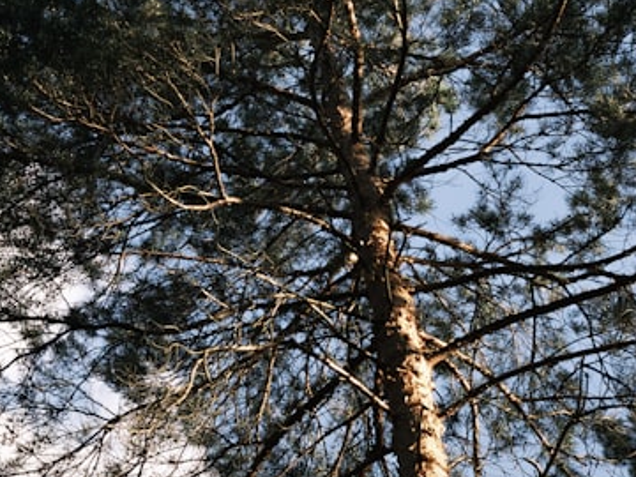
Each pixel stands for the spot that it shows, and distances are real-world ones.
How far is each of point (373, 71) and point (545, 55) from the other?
4.41ft

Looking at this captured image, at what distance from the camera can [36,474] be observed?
5296 mm

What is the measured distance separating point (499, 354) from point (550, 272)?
103 cm

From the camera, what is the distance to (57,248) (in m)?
5.60

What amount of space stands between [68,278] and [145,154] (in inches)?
39.3

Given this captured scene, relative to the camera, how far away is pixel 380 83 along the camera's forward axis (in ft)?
22.3

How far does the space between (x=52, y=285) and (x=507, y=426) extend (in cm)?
286

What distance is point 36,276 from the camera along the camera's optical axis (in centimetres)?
561

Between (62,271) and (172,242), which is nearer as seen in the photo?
(62,271)

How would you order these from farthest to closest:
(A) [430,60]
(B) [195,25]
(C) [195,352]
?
(A) [430,60] > (B) [195,25] > (C) [195,352]

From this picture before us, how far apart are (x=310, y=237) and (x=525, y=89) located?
179 centimetres

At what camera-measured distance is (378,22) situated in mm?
6985

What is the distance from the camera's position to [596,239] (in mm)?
5513

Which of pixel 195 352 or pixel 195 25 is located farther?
pixel 195 25

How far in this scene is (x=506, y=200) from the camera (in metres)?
6.37

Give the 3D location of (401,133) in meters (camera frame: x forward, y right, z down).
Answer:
(7.12, 0.60, -0.76)

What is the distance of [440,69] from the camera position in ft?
20.3

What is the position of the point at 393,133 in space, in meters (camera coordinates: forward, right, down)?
(7.08, 0.53, -0.76)

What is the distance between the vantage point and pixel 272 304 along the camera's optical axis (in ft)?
16.3

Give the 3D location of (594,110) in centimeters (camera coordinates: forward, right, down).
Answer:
(587, 161, -76)

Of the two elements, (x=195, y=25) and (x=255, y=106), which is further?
(x=255, y=106)

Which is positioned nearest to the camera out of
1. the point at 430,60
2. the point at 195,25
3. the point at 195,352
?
the point at 195,352

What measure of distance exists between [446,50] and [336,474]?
2908 mm
